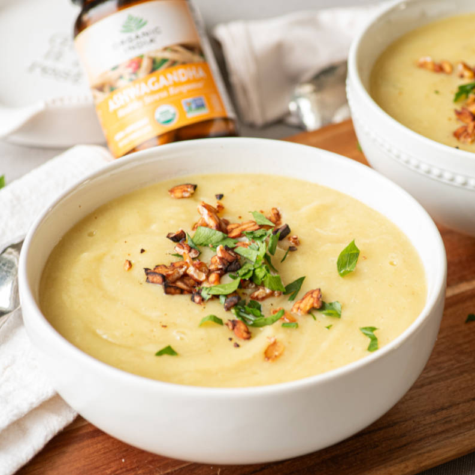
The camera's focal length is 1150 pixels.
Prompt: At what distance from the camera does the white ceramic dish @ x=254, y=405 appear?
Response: ~37 centimetres

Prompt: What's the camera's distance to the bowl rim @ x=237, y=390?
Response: ~37 centimetres

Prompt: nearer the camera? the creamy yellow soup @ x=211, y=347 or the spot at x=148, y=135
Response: the creamy yellow soup @ x=211, y=347

